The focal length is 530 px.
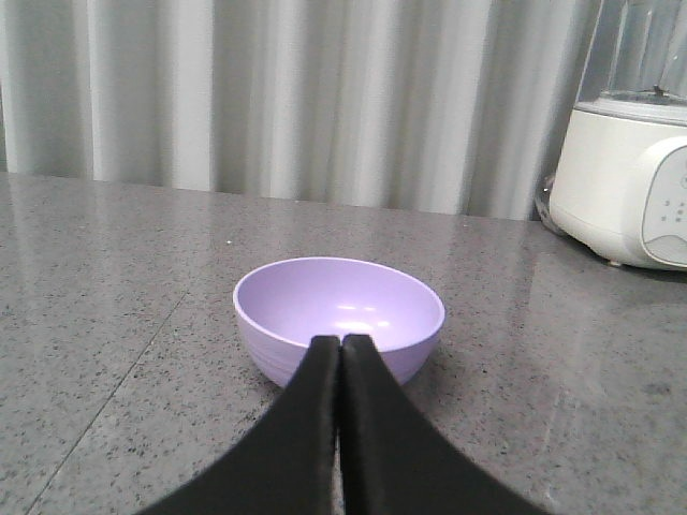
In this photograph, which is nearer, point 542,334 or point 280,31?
point 542,334

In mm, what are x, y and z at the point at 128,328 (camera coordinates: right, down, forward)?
(-158, 64, 392)

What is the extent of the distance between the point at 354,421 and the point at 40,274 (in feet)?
1.53

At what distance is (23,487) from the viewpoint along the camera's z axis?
248mm

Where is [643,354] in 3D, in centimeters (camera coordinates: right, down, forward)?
(23.7, 9.0, 42.4)

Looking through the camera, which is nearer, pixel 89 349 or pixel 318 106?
pixel 89 349

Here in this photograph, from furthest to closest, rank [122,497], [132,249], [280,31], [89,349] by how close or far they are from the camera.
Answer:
[280,31] → [132,249] → [89,349] → [122,497]

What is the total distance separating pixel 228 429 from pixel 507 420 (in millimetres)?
167

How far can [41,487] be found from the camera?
0.25 meters

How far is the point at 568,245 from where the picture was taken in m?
0.68

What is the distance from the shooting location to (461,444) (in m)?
0.30

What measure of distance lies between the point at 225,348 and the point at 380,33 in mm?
504

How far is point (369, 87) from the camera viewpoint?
0.74 metres

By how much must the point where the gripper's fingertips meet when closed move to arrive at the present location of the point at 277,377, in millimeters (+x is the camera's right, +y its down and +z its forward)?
(-38, 47, 181)

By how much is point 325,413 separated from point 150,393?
27.1 centimetres

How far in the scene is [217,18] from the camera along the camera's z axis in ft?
2.33

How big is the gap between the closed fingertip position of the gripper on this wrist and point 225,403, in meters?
0.22

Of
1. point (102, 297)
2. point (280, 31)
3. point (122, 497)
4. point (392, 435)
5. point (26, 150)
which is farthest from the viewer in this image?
point (26, 150)

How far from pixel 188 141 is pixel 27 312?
41.8 cm

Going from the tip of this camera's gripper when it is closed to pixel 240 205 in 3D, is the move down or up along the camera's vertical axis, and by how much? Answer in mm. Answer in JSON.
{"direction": "up", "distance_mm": 79}

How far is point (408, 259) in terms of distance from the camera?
0.58 m

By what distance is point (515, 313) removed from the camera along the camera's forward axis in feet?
1.56

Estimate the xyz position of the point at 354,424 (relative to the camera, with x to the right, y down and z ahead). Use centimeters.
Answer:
(0.2, 2.9, 8.4)

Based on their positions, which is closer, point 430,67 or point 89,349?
point 89,349

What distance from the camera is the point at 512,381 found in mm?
370

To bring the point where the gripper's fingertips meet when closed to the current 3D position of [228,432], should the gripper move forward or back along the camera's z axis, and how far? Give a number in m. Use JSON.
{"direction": "forward", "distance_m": 0.174}
